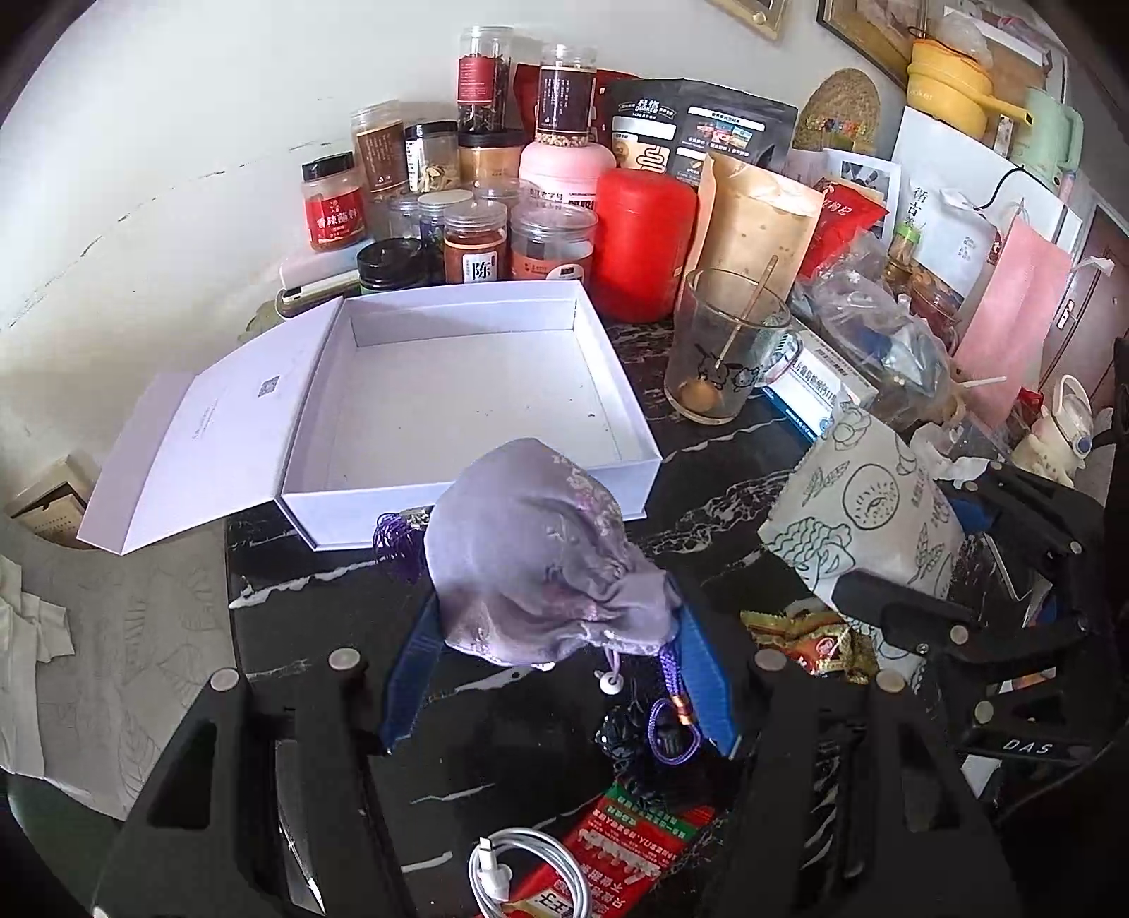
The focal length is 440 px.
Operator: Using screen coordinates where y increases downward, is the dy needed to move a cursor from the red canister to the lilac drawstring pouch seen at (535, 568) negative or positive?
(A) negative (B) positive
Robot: B
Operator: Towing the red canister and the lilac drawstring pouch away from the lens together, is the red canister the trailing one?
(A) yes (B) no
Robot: B
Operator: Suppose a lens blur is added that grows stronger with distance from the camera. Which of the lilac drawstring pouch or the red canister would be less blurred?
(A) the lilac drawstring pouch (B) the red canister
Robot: A
